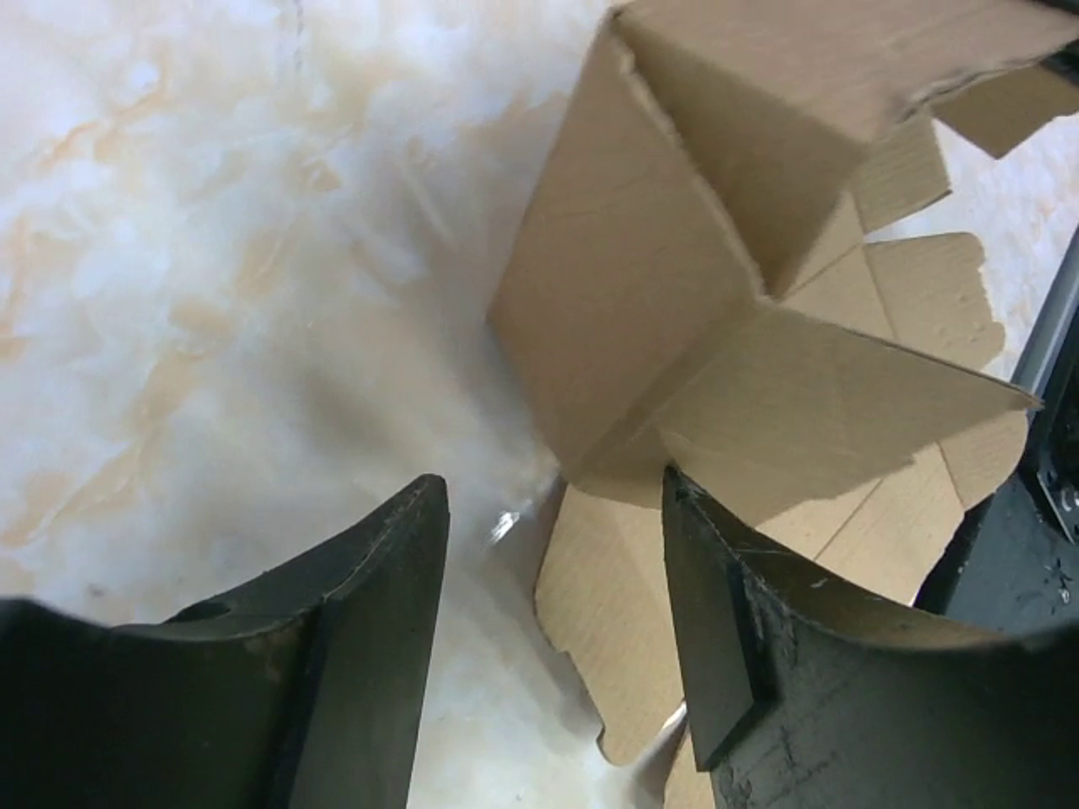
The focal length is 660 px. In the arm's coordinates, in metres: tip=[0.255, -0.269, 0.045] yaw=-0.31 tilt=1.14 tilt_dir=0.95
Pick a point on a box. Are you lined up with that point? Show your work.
Box: at (698, 312)
Going straight down, the gripper lands at: (484, 496)
Offset right in the picture ≈ -0.004 m
Offset up in the picture ≈ 0.027 m
Picture right, in the arm's axes = (cos(yaw), sin(yaw)) = (cos(-0.31), sin(-0.31)) = (0.952, -0.305)
Picture up, in the arm's axes = (-sin(yaw), cos(yaw)) = (0.305, 0.952)
Move = offset right × picture right + offset up × picture up = -0.004 × (0.952, -0.305) + 0.027 × (0.305, 0.952) = (0.004, 0.027) m
Target = tip + move = (0.255, -0.269) + (0.004, 0.027) = (0.259, -0.242) m
Distance to move = √(0.004² + 0.027²) = 0.027 m
Lined up (within 0.02 m)? 0.027 ≥ 0.02, so no
